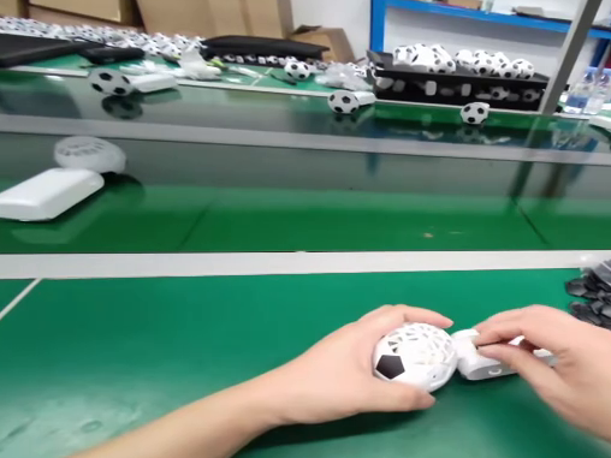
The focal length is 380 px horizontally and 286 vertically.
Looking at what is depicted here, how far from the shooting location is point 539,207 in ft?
9.865

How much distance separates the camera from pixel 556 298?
0.316m

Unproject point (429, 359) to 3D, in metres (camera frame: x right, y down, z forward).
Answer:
(0.073, 0.110, 0.223)

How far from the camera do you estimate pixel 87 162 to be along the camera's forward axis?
572 millimetres

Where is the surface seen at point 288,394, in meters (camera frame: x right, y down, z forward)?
(-0.010, 0.121, 0.218)

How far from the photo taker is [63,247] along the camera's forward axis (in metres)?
0.498

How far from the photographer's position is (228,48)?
2244 millimetres

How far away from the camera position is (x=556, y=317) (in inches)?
7.35

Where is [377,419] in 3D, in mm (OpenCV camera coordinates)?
(44, 172, 246)

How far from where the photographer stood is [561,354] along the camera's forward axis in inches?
6.48

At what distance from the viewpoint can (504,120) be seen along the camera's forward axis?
1.042m

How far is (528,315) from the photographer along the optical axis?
192 millimetres
